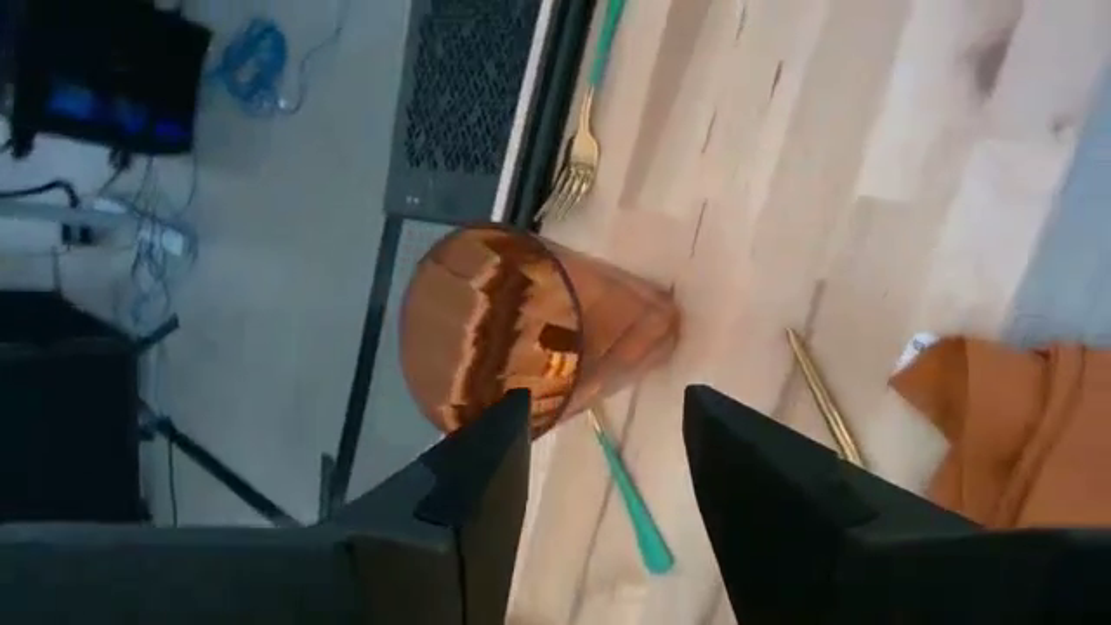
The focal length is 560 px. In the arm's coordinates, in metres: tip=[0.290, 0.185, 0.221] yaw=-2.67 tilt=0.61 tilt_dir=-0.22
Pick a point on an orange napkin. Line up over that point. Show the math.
Orange napkin: at (1016, 405)
Spot straight below the gripper: (778, 361)
Error right in the image ≈ 0.100 m
Error up in the image ≈ -0.015 m
Image right, in the arm's axes = (cos(yaw), sin(yaw)) = (cos(-2.67), sin(-2.67)) = (-0.891, -0.454)
Image up, in the arm's axes = (-sin(yaw), cos(yaw)) = (0.454, -0.891)
Move = error right * image right + error up * image up = 0.100 * (-0.891, -0.454) + (-0.015) * (0.454, -0.891) = (-0.096, -0.032) m
Goal = tip + move = (0.290, 0.185) + (-0.096, -0.032) = (0.194, 0.153) m
Distance to move = sqrt((-0.096)^2 + (-0.032)^2) = 0.101 m
Already lined up (within 0.02 m)? 0.101 >= 0.02, so no
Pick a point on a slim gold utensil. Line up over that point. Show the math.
Slim gold utensil: at (839, 427)
Spot straight below the gripper: (778, 361)
Error right in the image ≈ 0.030 m
Error up in the image ≈ -0.033 m
Image right, in the arm's axes = (cos(yaw), sin(yaw)) = (cos(-2.67), sin(-2.67)) = (-0.891, -0.454)
Image up, in the arm's axes = (-sin(yaw), cos(yaw)) = (0.454, -0.891)
Move = error right * image right + error up * image up = 0.030 * (-0.891, -0.454) + (-0.033) * (0.454, -0.891) = (-0.042, 0.016) m
Goal = tip + move = (0.290, 0.185) + (-0.042, 0.016) = (0.248, 0.201) m
Distance to move = sqrt((-0.042)^2 + 0.016^2) = 0.045 m
Already lined up (within 0.02 m)? 0.045 >= 0.02, so no
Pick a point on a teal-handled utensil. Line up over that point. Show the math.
Teal-handled utensil: at (657, 556)
Spot straight below the gripper: (778, 361)
Error right in the image ≈ -0.072 m
Error up in the image ≈ -0.121 m
Image right, in the arm's axes = (cos(yaw), sin(yaw)) = (cos(-2.67), sin(-2.67)) = (-0.891, -0.454)
Image up, in the arm's axes = (-sin(yaw), cos(yaw)) = (0.454, -0.891)
Move = error right * image right + error up * image up = -0.072 * (-0.891, -0.454) + (-0.121) * (0.454, -0.891) = (0.009, 0.140) m
Goal = tip + move = (0.290, 0.185) + (0.009, 0.140) = (0.299, 0.325) m
Distance to move = sqrt(0.009^2 + 0.140^2) = 0.140 m
Already lined up (within 0.02 m)? 0.140 >= 0.02, so no
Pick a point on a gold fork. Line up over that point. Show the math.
Gold fork: at (577, 176)
Spot straight below the gripper: (778, 361)
Error right in the image ≈ -0.121 m
Error up in the image ≈ 0.120 m
Image right, in the arm's axes = (cos(yaw), sin(yaw)) = (cos(-2.67), sin(-2.67)) = (-0.891, -0.454)
Image up, in the arm's axes = (-sin(yaw), cos(yaw)) = (0.454, -0.891)
Move = error right * image right + error up * image up = -0.121 * (-0.891, -0.454) + 0.120 * (0.454, -0.891) = (0.162, -0.052) m
Goal = tip + move = (0.290, 0.185) + (0.162, -0.052) = (0.452, 0.133) m
Distance to move = sqrt(0.162^2 + (-0.052)^2) = 0.170 m
Already lined up (within 0.02 m)? 0.170 >= 0.02, so no
